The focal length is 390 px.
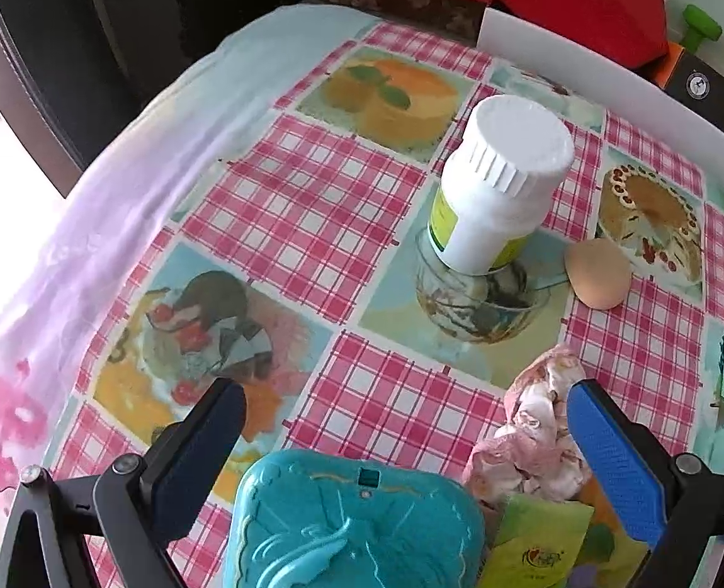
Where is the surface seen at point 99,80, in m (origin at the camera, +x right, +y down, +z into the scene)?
(-0.401, -0.301, 0.409)

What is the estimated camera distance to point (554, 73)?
33.4cm

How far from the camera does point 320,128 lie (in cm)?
27.0

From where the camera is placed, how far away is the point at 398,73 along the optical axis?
11.69 inches

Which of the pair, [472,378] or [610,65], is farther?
[610,65]

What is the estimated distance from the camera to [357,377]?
206mm

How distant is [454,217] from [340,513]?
5.66 inches

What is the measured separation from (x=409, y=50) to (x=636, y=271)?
0.916 ft

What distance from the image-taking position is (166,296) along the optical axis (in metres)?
0.213

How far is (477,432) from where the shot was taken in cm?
19.3

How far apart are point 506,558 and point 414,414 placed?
0.091m

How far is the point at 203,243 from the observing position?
0.749 feet

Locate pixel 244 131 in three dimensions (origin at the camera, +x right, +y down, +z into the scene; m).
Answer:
(-0.092, -0.122, 0.267)

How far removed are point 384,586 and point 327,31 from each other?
1.386ft

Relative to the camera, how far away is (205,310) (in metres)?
0.213

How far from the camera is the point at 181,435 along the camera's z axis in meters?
0.082

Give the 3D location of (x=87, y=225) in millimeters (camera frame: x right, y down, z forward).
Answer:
(-210, -47, 236)

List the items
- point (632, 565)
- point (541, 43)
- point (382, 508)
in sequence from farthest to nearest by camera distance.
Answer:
point (541, 43) > point (632, 565) > point (382, 508)

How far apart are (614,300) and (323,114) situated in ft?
0.823

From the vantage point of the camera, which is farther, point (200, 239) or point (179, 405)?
point (200, 239)

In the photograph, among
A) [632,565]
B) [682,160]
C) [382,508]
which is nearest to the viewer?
[382,508]

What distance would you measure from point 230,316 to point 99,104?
0.492m

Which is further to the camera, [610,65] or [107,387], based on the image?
[610,65]
